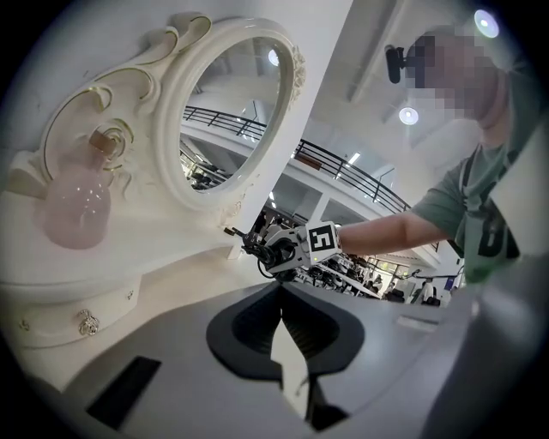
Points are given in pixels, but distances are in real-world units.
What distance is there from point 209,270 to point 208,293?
107mm

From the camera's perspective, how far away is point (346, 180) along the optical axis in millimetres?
3452

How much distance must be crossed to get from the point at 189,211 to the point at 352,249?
0.461 meters

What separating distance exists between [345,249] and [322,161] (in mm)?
3802

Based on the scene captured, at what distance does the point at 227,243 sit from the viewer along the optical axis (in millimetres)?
420

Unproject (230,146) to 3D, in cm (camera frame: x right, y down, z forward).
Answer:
(-131.1, -208.2, 331.3)

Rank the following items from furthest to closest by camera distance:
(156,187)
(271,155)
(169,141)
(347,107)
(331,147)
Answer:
1. (331,147)
2. (347,107)
3. (271,155)
4. (156,187)
5. (169,141)

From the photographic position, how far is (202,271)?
33.2 cm

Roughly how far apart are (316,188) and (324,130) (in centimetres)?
265.9

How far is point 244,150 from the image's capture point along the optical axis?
129.76 inches

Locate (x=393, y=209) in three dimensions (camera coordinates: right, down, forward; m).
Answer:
(3.735, -0.293, 3.311)

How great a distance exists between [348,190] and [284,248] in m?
3.451

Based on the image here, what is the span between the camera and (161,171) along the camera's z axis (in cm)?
18.1

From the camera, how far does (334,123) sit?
3.664 meters

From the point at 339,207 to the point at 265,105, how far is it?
3.860 meters

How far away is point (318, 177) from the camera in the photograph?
315.4cm

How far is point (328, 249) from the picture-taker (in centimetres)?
26.6

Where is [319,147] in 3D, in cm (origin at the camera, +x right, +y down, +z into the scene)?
(129.1, -212.3, 348.7)

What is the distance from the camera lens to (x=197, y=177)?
372.4cm

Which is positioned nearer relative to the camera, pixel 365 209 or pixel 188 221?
pixel 188 221

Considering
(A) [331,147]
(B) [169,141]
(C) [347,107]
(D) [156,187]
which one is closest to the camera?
(B) [169,141]

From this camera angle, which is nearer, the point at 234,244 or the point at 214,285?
the point at 214,285
